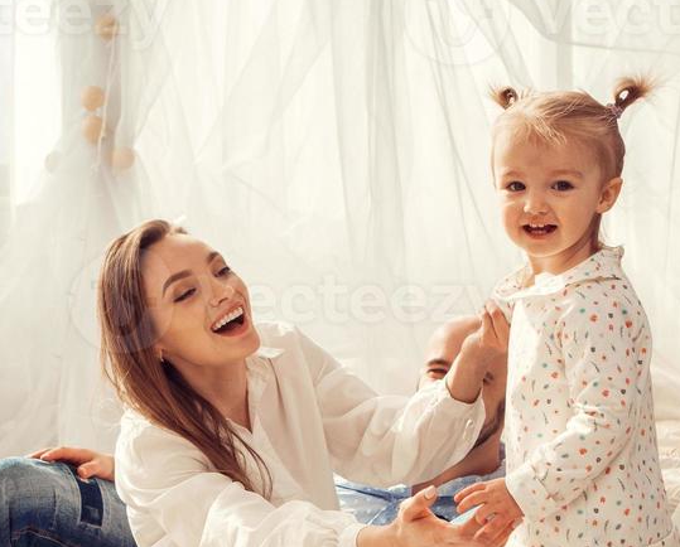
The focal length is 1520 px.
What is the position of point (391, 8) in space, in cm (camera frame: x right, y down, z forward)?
(9, -44, 255)

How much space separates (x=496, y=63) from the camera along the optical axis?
8.22ft

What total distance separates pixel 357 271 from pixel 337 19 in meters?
0.43

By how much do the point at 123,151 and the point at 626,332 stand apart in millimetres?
1689

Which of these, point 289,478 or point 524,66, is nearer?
point 289,478

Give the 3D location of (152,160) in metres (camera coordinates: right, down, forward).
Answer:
(-0.35, -0.21, 2.89)

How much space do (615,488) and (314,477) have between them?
1.90ft

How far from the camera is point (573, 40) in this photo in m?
2.40

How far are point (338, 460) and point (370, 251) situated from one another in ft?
2.02

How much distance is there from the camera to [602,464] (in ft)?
4.56

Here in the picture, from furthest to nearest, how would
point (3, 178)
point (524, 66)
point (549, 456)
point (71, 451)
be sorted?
point (3, 178), point (524, 66), point (71, 451), point (549, 456)

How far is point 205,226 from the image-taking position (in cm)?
274

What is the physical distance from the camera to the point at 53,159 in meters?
3.02

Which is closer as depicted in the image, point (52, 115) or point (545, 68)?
point (545, 68)

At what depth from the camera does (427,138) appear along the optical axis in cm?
255

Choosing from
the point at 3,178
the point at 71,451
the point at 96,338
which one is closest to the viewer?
the point at 71,451

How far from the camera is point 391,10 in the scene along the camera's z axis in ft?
8.36

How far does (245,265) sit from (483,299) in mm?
464

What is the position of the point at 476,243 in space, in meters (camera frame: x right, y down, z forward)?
(0.22, -0.05, 2.47)

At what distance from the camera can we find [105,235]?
2990 millimetres

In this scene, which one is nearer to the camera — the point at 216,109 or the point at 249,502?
the point at 249,502

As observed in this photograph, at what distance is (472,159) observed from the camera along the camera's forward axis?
2.50 metres

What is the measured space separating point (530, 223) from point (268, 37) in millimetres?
1309
